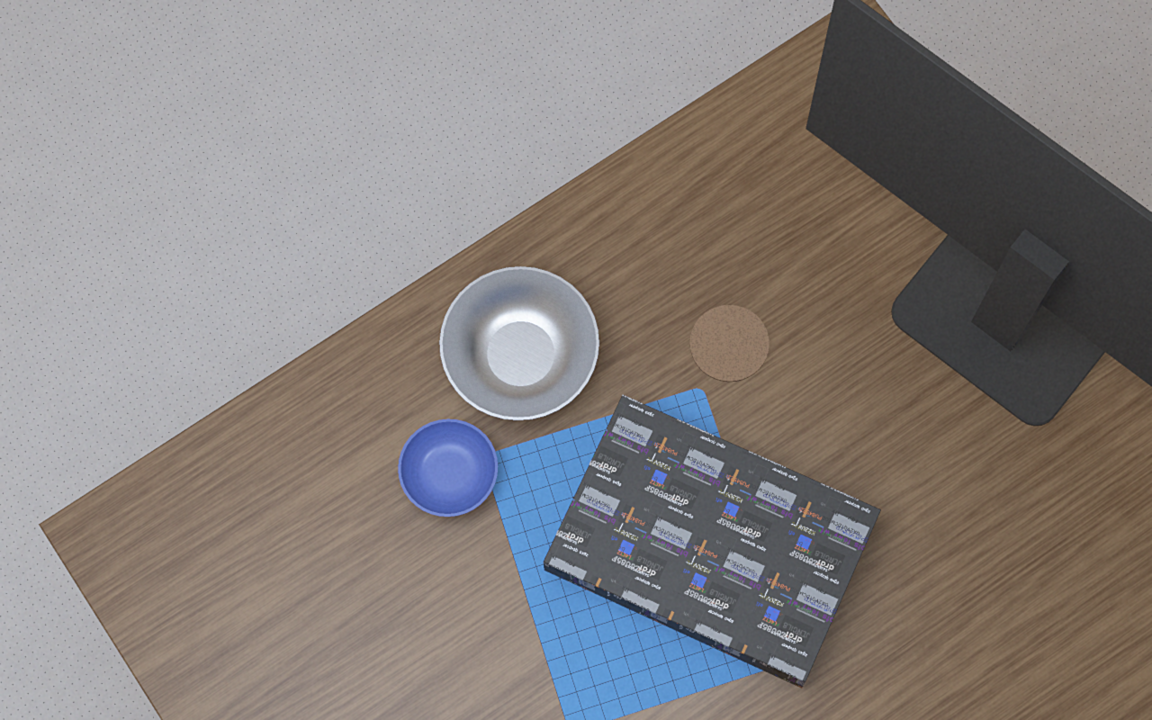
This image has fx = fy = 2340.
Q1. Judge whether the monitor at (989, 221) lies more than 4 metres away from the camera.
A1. No

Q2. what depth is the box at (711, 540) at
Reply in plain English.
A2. Around 2.52 metres.

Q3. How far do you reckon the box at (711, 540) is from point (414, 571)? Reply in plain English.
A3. They're about 0.33 metres apart.

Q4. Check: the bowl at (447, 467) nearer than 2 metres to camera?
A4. No

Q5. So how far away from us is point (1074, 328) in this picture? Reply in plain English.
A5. Around 2.50 metres.

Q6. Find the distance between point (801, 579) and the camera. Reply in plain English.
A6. Depth: 2.50 metres.

